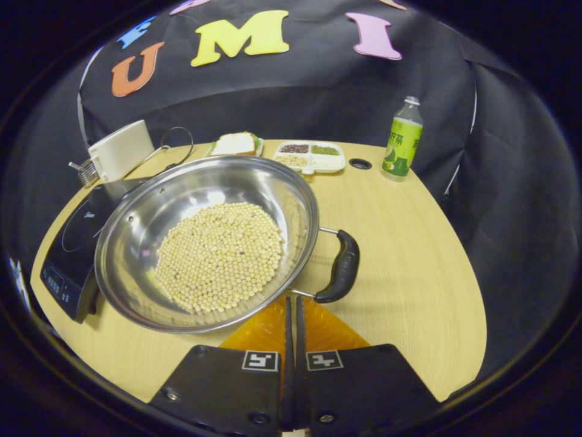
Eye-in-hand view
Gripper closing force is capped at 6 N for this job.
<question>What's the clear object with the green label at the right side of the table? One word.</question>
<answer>Bottle</answer>
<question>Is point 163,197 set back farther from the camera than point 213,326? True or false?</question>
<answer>true</answer>
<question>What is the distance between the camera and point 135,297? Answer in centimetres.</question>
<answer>14.1 centimetres</answer>
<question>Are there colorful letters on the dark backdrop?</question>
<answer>Yes, several colorful letters are on the dark backdrop.</answer>
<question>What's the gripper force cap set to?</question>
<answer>6 N</answer>
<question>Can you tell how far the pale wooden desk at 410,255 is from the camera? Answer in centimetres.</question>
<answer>22.7 centimetres</answer>
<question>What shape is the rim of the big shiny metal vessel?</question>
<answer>Round</answer>
